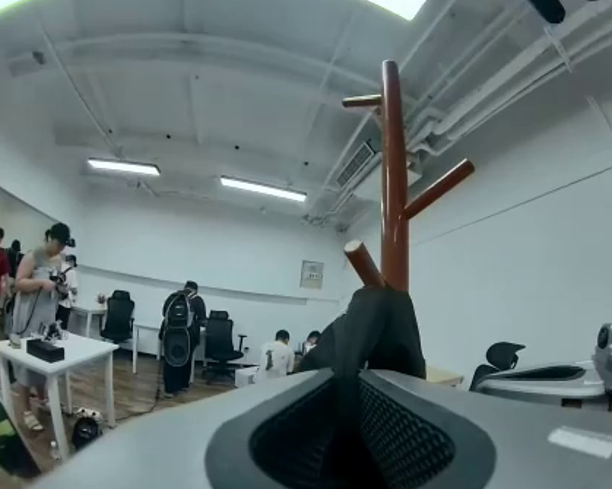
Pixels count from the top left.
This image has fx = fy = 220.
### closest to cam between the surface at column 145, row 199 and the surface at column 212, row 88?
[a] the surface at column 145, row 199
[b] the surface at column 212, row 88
[b] the surface at column 212, row 88

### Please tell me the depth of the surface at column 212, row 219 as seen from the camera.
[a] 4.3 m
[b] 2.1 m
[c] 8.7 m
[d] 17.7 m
[a] 4.3 m

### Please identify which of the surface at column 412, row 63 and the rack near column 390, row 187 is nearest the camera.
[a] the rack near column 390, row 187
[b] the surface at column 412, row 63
[a] the rack near column 390, row 187

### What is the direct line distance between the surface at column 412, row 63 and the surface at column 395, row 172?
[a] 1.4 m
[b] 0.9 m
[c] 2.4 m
[c] 2.4 m

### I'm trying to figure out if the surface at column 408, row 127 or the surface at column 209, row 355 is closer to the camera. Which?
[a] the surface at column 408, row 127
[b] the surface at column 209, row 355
[a] the surface at column 408, row 127

